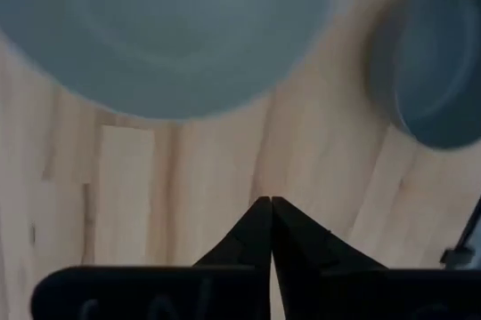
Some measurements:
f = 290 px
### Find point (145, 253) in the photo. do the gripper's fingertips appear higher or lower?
higher

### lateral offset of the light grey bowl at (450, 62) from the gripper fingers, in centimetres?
19.6 to the right

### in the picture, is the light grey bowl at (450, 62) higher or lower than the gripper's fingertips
higher

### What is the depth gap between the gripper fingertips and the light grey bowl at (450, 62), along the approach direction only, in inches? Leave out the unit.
8.5

